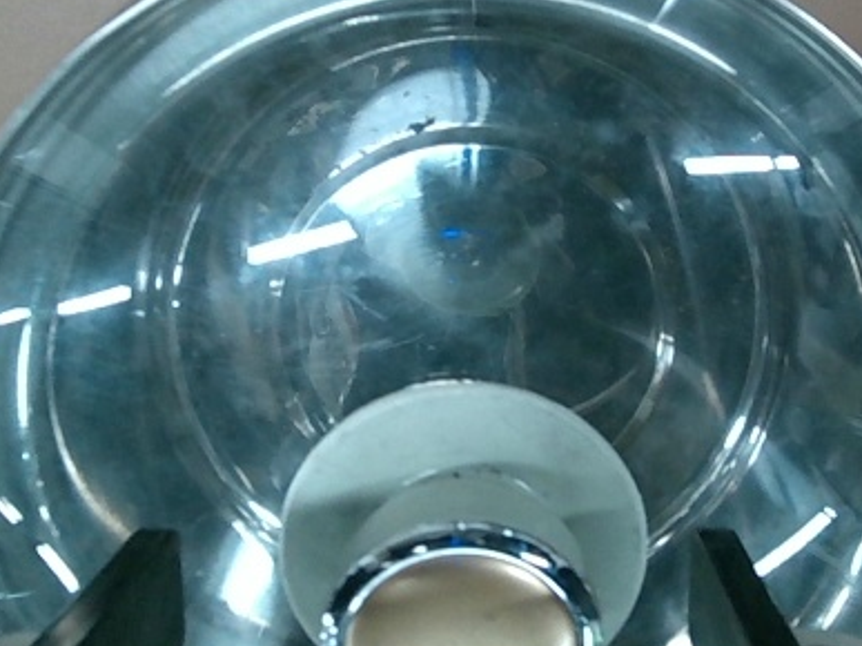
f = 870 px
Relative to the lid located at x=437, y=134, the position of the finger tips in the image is lower.
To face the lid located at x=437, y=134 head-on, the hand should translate 0.002 m left and 0.079 m up.
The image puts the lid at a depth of 0.196 m.
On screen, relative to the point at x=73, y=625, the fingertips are higher.
